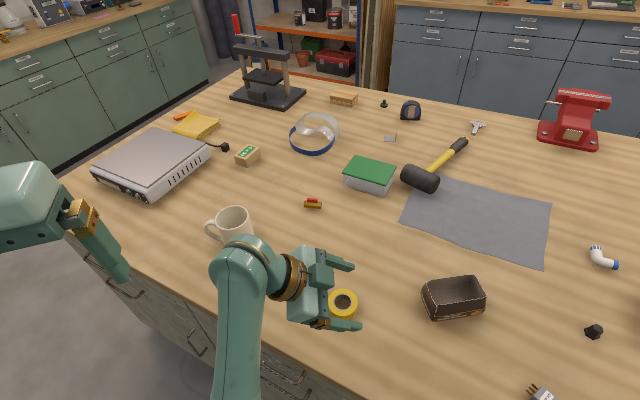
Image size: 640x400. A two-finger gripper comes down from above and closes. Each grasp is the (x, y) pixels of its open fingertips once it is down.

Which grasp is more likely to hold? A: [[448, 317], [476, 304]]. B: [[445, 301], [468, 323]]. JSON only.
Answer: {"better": "B", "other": "too_narrow"}

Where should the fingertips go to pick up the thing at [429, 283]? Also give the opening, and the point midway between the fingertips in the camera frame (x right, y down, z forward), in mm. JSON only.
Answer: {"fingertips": [[447, 298], [478, 323]], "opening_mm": 69, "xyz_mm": [283, 220, 651]}

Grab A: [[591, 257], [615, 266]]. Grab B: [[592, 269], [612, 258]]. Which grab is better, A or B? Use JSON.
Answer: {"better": "B", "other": "too_narrow"}

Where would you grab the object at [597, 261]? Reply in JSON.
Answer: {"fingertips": [[583, 255], [622, 266]]}

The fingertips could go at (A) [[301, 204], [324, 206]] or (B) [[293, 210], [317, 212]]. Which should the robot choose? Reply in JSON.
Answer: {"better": "A", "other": "misses"}

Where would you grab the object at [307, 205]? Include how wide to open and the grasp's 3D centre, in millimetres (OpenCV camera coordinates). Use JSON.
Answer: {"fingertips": [[298, 204], [327, 206]], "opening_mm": 83, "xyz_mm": [-19, 15, 907]}

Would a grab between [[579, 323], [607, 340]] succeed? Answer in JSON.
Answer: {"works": true}

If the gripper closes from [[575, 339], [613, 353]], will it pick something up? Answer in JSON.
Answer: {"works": false, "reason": "misses"}

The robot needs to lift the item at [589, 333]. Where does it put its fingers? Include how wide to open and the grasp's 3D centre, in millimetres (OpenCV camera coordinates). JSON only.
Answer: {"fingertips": [[574, 329], [611, 341]], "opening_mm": 59, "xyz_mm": [515, 255, 620]}

